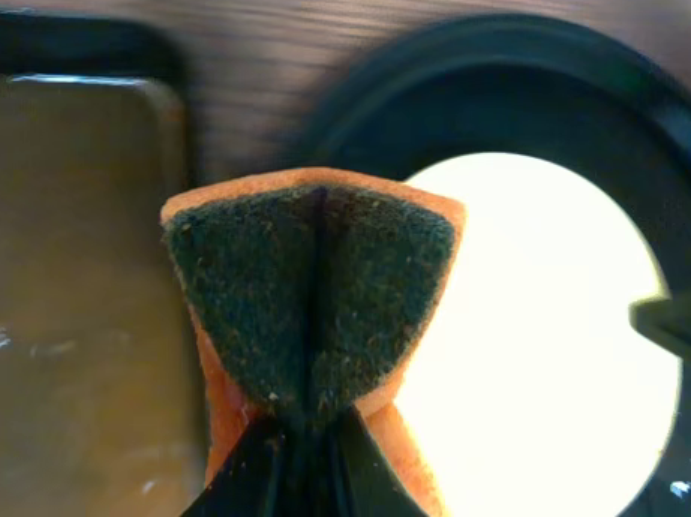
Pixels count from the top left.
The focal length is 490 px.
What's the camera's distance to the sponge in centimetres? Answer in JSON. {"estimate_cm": 8.5}
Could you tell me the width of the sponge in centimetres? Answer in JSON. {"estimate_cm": 4.5}
